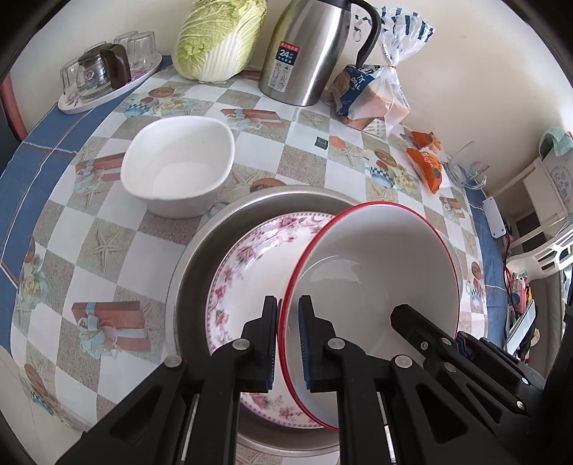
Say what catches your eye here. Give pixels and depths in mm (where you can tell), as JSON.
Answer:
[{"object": "napa cabbage", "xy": [218, 39]}, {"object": "bagged bread loaf", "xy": [372, 97], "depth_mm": 279}, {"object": "red-rimmed white bowl", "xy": [380, 272], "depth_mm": 149}, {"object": "squarish white bowl", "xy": [179, 165], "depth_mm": 236}, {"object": "pink floral plate", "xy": [251, 258], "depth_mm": 176}, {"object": "steel kettle", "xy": [308, 54]}]

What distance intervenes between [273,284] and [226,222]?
65 millimetres

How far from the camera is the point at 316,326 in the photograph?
90mm

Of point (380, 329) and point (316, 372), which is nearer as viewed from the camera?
point (316, 372)

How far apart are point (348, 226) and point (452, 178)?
527 millimetres

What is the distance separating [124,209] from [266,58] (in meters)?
0.342

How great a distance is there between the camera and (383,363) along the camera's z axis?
6.9cm

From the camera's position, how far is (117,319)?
6.27 inches

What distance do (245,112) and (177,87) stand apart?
0.160 meters

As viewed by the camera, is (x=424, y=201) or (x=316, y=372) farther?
(x=424, y=201)

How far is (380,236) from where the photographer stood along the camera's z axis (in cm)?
12.6

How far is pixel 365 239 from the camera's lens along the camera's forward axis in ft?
0.431

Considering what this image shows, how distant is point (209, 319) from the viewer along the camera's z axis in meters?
0.136

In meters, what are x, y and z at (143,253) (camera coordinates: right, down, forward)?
(-0.145, 0.008, 0.191)

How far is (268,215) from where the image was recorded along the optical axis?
0.179 metres

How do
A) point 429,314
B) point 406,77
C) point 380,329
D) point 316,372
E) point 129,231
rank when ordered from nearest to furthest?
point 316,372, point 429,314, point 380,329, point 129,231, point 406,77

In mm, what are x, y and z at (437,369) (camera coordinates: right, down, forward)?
(69, 56, 70)

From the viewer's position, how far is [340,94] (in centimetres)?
33.7
